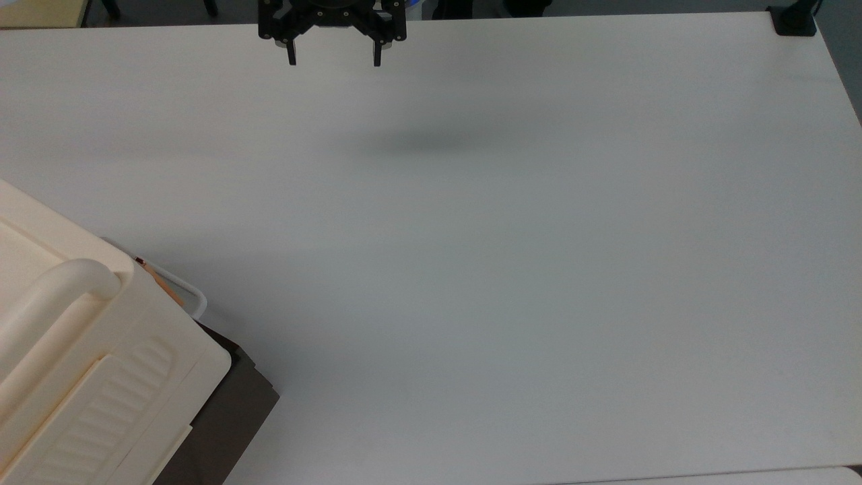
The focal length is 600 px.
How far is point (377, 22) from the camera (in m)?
0.644
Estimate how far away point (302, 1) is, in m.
0.584
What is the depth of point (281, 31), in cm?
62.5
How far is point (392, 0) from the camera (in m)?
0.590
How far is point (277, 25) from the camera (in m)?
0.624
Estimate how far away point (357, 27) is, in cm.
61.5
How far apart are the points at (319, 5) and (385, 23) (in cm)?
10.2
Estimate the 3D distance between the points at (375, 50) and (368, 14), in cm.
4.1
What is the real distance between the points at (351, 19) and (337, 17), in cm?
1.8
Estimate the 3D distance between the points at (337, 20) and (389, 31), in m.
0.058
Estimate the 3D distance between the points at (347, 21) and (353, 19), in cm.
0.7
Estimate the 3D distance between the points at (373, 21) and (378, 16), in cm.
1.4
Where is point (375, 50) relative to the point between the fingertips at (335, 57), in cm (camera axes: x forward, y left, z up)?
-2.3, -4.8, 0.1
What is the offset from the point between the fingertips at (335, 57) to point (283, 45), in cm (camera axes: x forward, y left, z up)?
-3.4, 5.0, 0.2
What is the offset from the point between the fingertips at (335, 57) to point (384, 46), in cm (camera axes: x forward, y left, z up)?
-2.2, -5.8, 0.6
